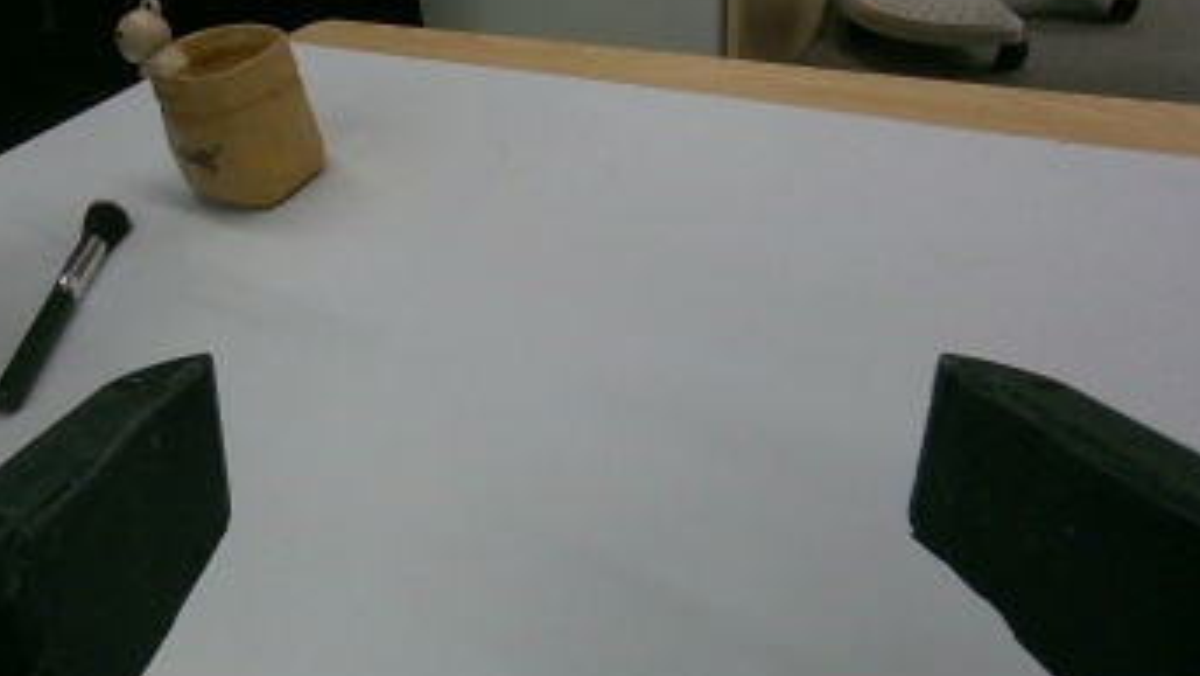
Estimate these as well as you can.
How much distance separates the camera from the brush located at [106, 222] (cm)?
About 41.0 centimetres.
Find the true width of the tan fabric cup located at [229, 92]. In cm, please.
I'd say 7.7 centimetres.
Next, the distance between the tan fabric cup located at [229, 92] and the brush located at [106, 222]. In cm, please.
~10.6 centimetres
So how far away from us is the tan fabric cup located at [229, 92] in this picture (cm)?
The depth is 37.2 centimetres.
